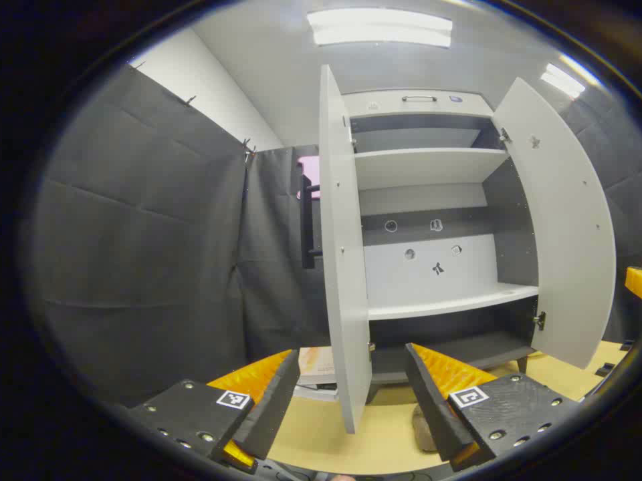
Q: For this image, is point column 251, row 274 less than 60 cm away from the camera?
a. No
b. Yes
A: a.
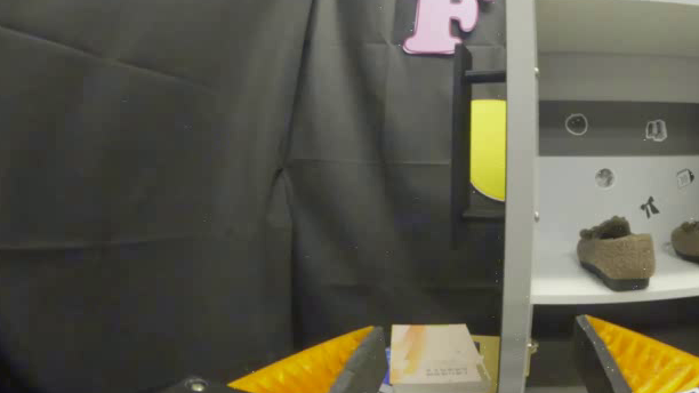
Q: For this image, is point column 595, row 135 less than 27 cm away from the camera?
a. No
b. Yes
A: a.
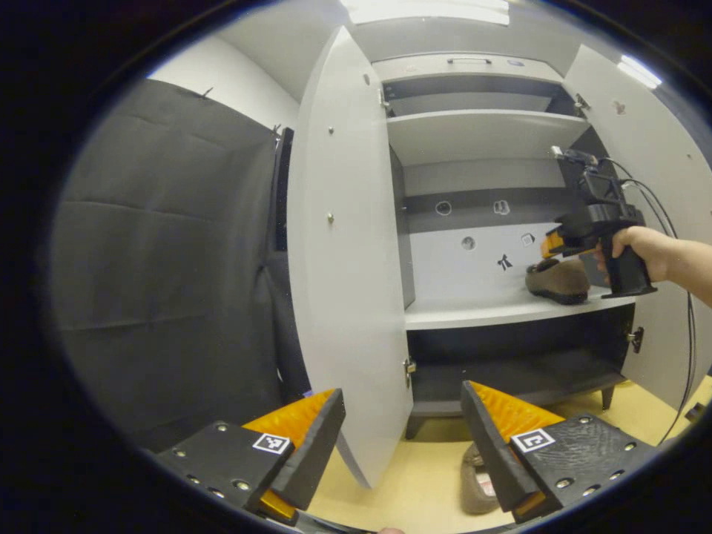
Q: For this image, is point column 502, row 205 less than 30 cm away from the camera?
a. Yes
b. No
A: b.
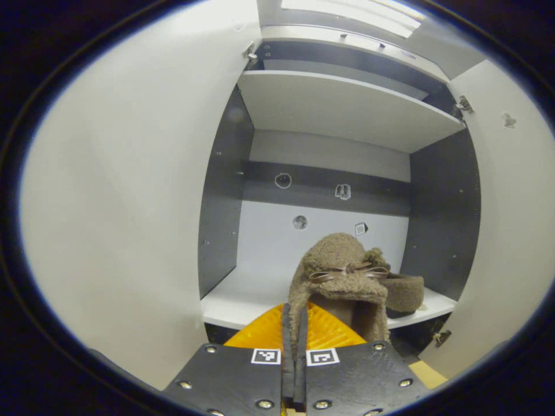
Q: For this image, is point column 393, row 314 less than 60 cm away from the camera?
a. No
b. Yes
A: b.
